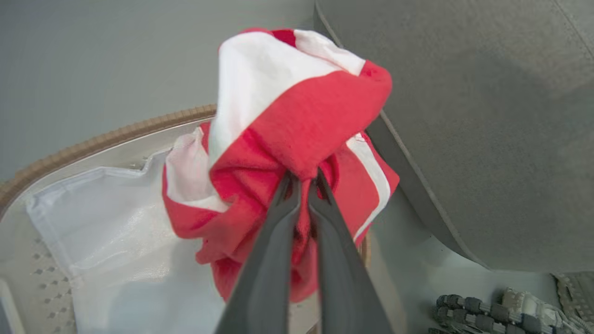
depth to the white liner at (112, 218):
22.6 centimeters
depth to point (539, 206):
23.7 centimeters
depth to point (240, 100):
10.2 centimeters
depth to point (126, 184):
22.2 centimeters
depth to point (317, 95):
9.7 centimeters
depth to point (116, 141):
18.8 centimeters
